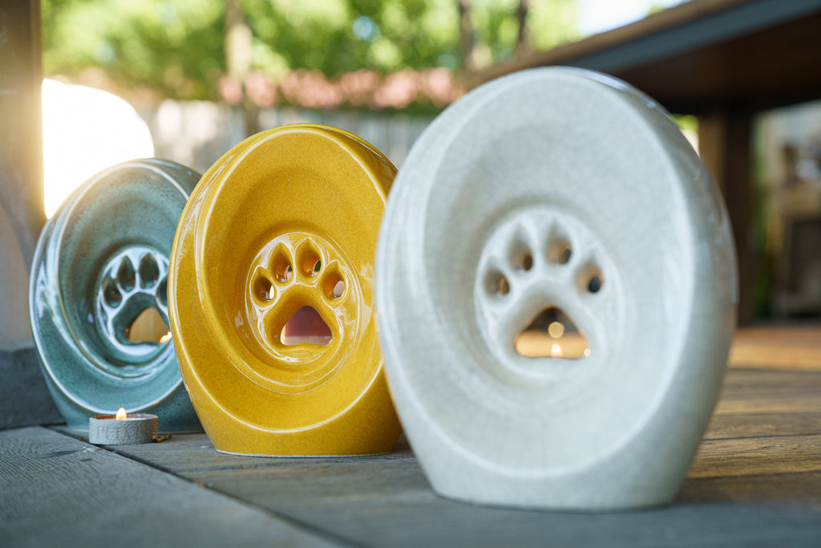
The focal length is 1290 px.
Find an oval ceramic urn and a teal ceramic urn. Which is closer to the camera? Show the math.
Oval ceramic urn: pixel (556, 294), depth ≈ 58.5 cm
Teal ceramic urn: pixel (112, 295), depth ≈ 80.9 cm
Depths: 58.5 < 80.9
Answer: oval ceramic urn
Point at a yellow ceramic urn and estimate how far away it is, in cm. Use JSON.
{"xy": [284, 297], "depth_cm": 71.2}
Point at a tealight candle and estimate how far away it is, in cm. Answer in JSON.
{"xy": [123, 428], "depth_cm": 72.8}
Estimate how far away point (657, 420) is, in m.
0.548
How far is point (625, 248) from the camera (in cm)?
56.6
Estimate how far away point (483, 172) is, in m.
0.590
